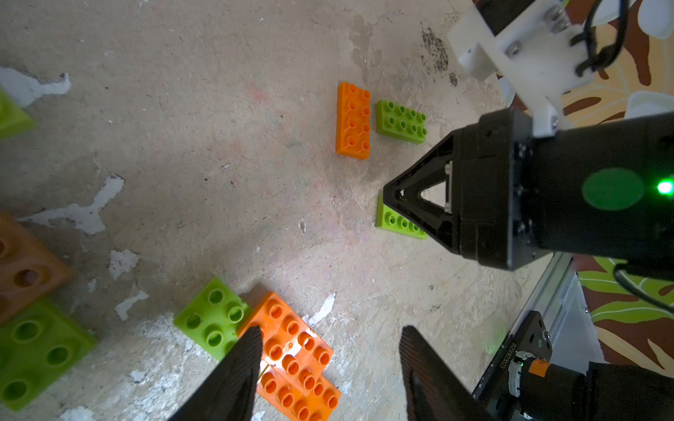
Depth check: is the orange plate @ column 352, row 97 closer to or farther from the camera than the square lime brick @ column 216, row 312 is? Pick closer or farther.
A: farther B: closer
A

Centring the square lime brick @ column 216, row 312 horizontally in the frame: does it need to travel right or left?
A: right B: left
A

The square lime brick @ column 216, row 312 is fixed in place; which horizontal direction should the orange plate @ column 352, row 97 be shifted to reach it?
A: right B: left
B

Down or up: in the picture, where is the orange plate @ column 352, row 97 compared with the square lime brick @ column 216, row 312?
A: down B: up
B

